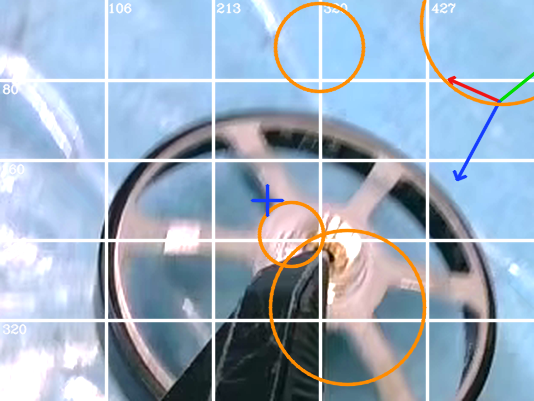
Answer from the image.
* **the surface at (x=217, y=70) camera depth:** 18.2 centimeters
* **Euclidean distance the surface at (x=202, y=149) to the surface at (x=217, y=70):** 3.5 centimeters
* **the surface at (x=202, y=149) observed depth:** 15.5 centimeters
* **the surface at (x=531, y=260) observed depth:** 16.7 centimeters
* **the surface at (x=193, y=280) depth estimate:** 14.8 centimeters
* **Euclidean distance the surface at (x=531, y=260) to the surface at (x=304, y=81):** 7.7 centimeters
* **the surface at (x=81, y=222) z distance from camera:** 15.7 centimeters
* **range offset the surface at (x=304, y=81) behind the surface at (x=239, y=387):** 11.3 centimeters
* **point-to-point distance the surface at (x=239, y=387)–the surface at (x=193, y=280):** 7.9 centimeters
